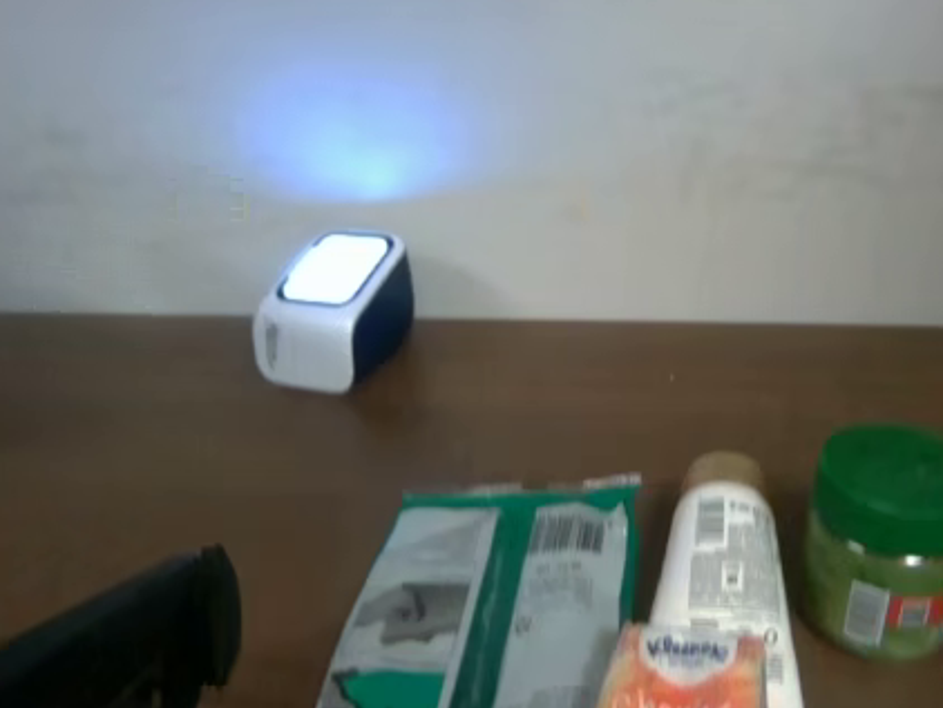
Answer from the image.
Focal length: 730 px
1. Say the move that gets the fingers lined up with the orange packet. A rough figure will do.
right by 4cm, down by 14cm
2. Tell me which way, left or right, the TCP should go for the tube.
right
3. If I wanted my jaws lined up with the jar, how far would I slide sideways? A rough figure will do.
right by 13cm
4. If the hand keeps moving straight where it points, how far until the fingertips are level with the tube? A rough figure will do.
about 16cm
5. how far in front of the tool tip is the barcode at (564, 534), along the approach
A rough figure will do.
about 22cm
